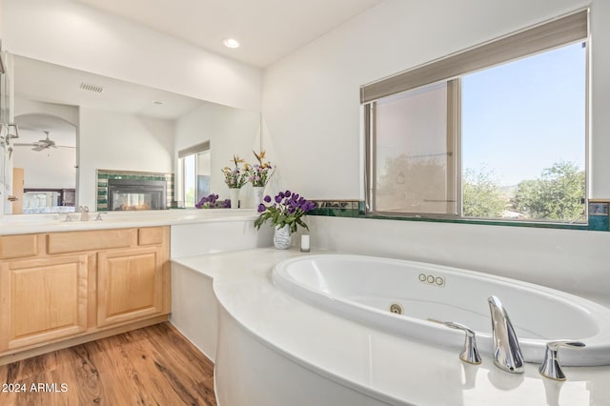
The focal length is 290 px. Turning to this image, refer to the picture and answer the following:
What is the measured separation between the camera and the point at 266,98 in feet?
10.6

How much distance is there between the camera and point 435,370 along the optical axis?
0.75m

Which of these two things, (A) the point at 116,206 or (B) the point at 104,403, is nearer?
(B) the point at 104,403

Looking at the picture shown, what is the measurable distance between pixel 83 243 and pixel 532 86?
2810 millimetres

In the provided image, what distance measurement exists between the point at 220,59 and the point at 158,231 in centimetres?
184

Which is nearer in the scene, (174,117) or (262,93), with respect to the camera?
(174,117)

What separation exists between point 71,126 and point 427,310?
2.77m

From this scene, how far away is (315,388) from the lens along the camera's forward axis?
78 cm

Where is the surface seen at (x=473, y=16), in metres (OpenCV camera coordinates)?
(1.00, -1.10, 1.72)

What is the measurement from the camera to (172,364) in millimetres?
1675

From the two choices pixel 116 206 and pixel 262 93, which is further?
pixel 262 93

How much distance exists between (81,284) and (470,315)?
90.7 inches

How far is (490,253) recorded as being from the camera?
1664mm

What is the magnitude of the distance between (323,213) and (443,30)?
1.59 meters

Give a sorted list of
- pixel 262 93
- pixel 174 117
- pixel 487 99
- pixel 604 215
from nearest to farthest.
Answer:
pixel 604 215
pixel 487 99
pixel 174 117
pixel 262 93

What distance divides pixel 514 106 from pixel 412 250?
1.05 metres

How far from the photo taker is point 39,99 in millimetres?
2047

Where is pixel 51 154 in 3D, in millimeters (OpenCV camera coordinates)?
(-1803, -343, 2070)

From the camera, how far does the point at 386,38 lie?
2146 millimetres

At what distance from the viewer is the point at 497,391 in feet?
2.20

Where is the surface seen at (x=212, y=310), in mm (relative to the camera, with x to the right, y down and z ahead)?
(-546, 630, 1707)

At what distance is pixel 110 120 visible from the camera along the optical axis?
7.73ft

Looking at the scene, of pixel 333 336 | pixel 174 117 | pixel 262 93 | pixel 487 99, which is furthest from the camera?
pixel 262 93
